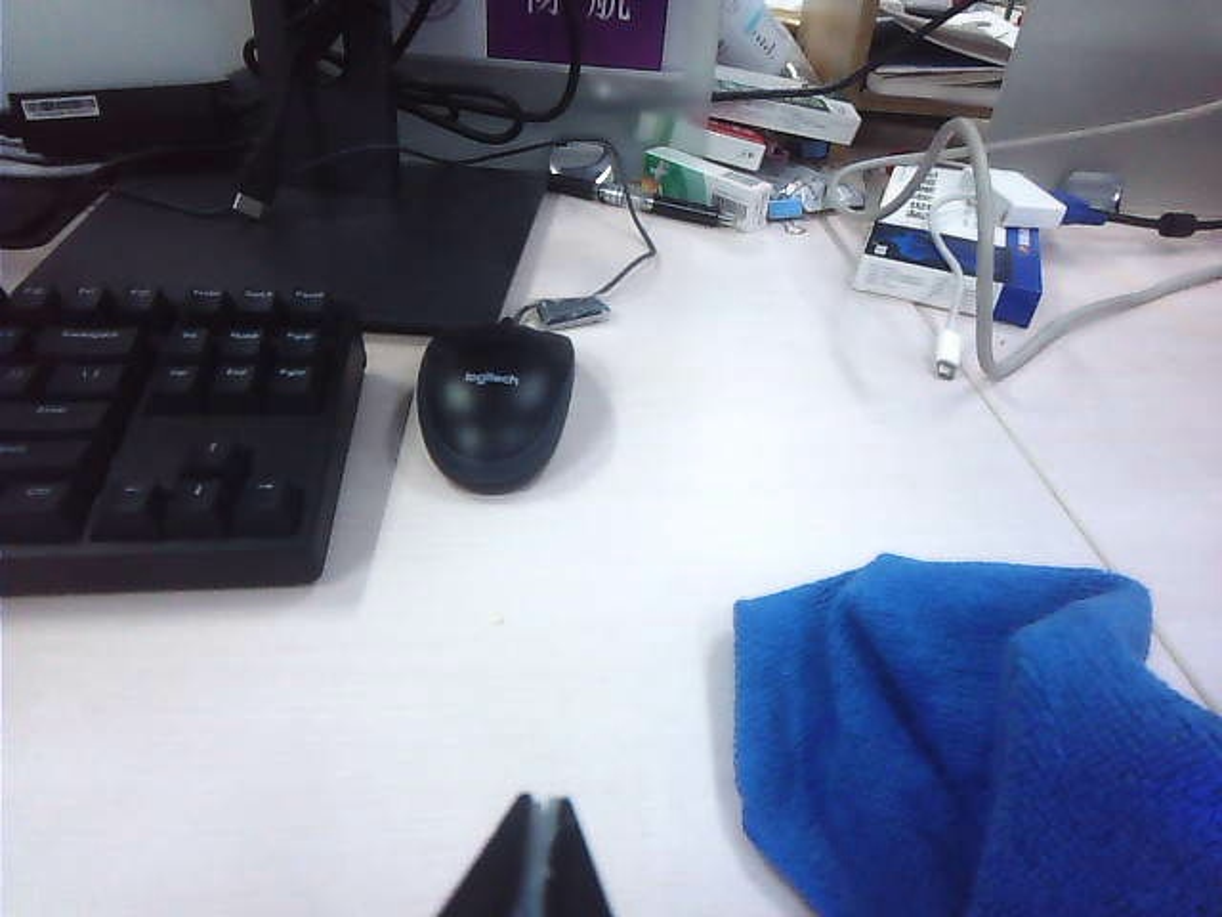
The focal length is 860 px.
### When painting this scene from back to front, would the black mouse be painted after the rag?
No.

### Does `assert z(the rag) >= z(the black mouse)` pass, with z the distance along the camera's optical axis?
No.

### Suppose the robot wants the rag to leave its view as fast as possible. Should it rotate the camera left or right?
Left.

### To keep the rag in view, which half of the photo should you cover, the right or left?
Left.

